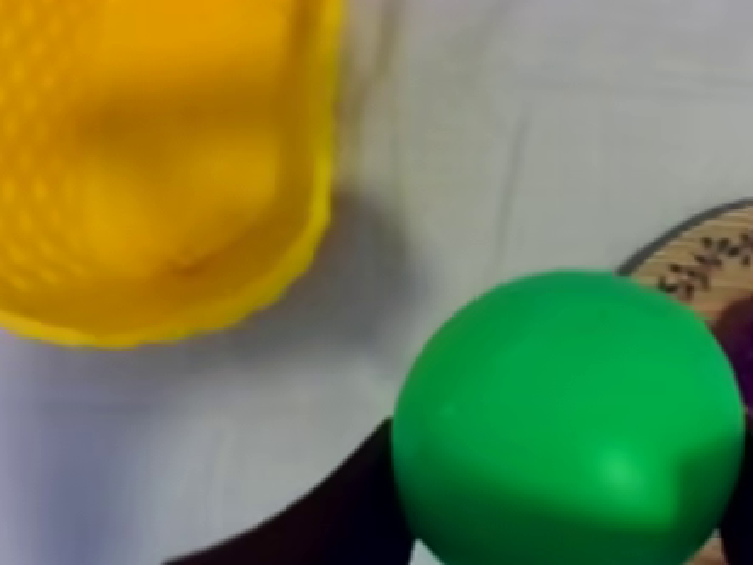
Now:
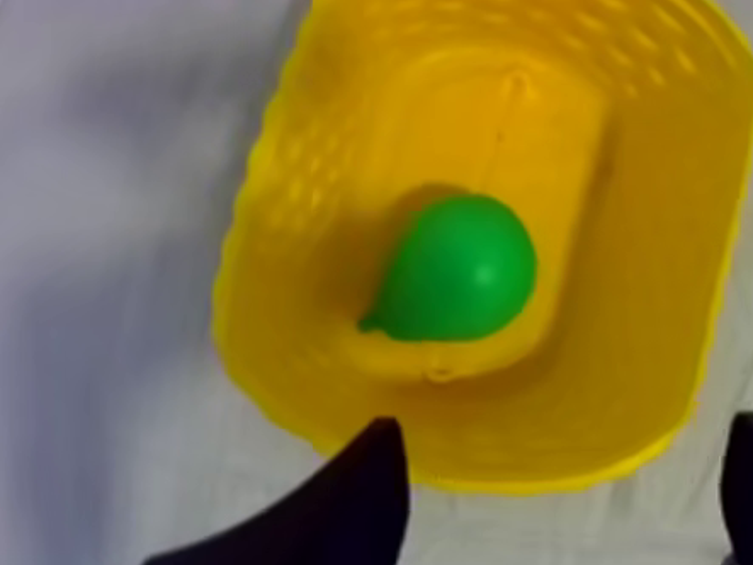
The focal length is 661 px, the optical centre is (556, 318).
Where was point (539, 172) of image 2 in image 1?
[237, 48]
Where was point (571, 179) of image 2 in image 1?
[268, 44]
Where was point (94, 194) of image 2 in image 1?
out of view
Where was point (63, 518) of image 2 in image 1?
out of view
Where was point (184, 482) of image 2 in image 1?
[19, 434]
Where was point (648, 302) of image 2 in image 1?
[313, 131]
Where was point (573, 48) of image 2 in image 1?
out of view
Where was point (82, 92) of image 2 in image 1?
out of view
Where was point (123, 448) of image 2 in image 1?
out of view
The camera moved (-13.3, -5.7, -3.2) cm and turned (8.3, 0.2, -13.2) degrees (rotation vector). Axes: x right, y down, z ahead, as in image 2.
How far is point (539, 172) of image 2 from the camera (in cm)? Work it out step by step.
Same point in image 1: (237, 48)
Lens distortion: too large to triangulate
Depth ≈ 35.8 cm
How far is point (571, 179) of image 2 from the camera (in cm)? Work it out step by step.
Same point in image 1: (268, 44)
Lens distortion: too large to triangulate
Depth ≈ 36.1 cm
